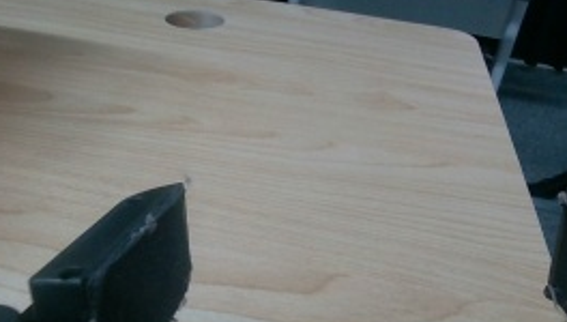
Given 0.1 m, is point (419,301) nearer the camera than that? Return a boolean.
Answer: false
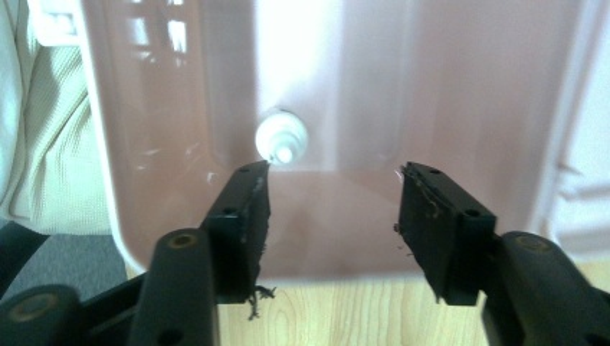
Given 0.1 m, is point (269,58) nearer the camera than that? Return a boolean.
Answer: false
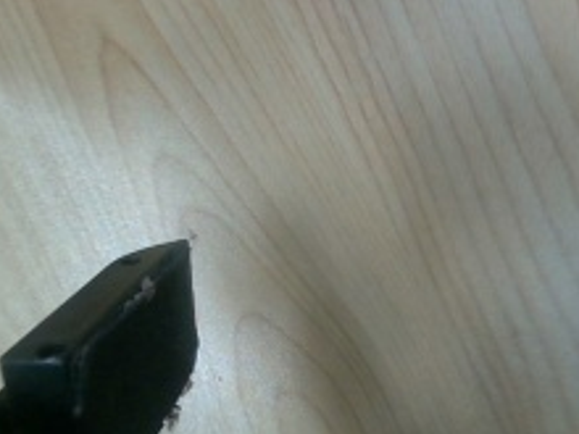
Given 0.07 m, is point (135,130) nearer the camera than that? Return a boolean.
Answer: false
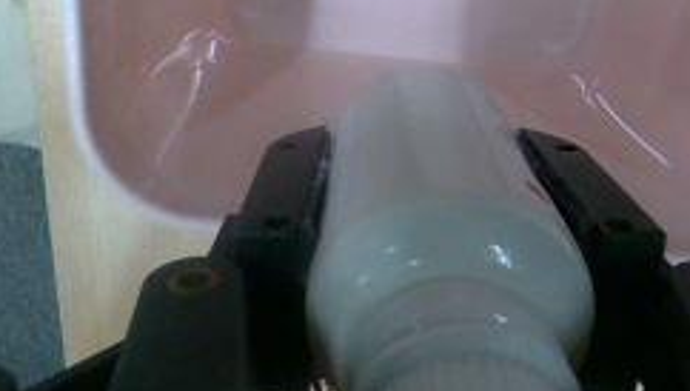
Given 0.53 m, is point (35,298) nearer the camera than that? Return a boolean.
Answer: false
